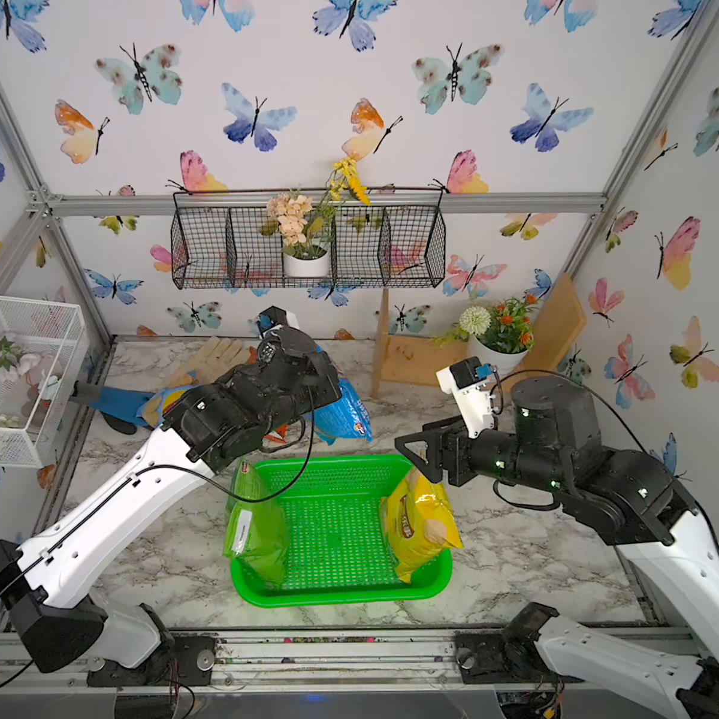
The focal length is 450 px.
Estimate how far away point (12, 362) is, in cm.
76.2
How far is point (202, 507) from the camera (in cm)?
92.7
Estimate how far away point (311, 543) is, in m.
0.88
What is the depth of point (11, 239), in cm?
86.3
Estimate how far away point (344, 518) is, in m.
0.91
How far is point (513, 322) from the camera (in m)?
0.95
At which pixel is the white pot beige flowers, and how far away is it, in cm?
(302, 257), 93.3 cm
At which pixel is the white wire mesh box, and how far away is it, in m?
(5, 399), 0.727 m
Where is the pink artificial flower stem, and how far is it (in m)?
(9, 363), 0.758 m
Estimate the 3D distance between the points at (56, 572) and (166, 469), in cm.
12.4
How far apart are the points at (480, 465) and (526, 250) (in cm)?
72.4
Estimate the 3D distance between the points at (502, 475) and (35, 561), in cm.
48.2
